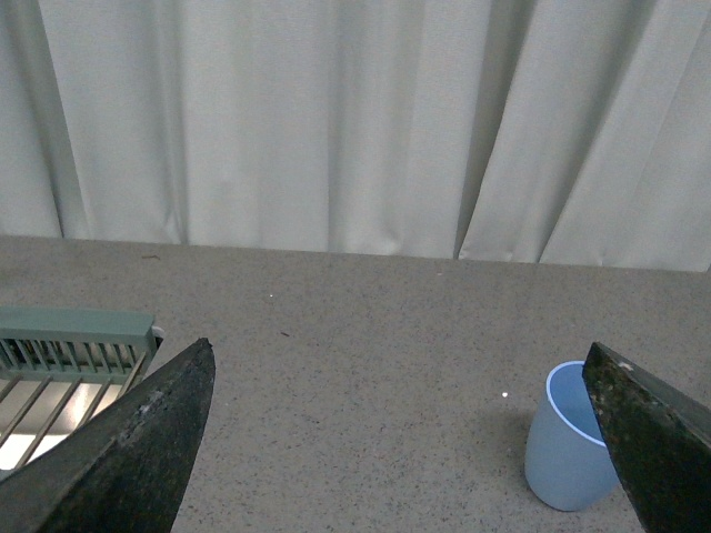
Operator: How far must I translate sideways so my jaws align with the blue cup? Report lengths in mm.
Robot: Right: 135 mm
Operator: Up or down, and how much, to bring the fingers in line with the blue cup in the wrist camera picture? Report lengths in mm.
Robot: Down: 178 mm
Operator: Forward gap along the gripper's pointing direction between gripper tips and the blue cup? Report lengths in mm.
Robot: 130 mm
